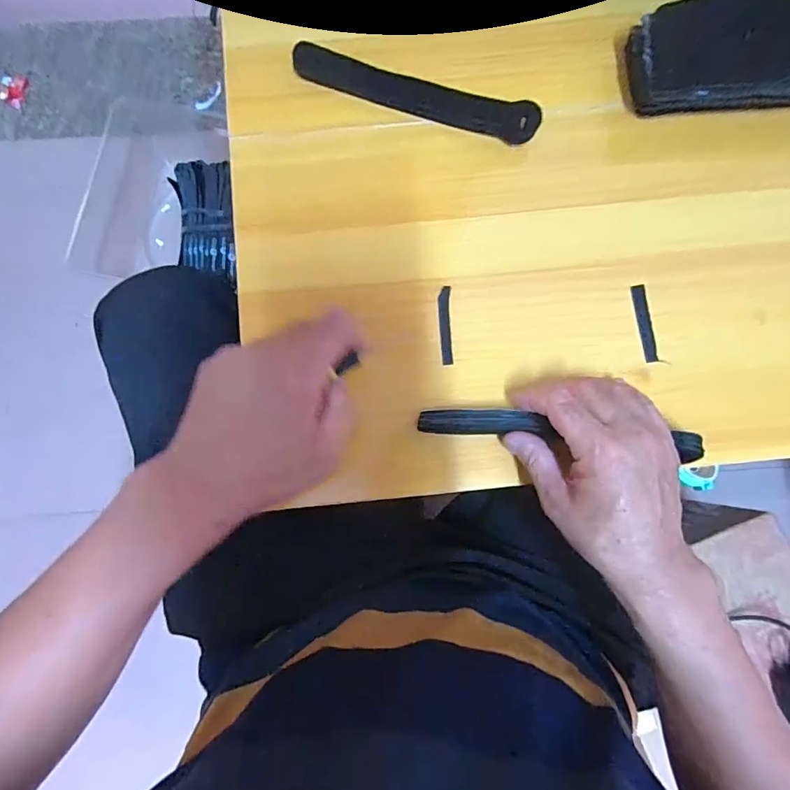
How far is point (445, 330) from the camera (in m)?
0.376
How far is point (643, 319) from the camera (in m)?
0.379
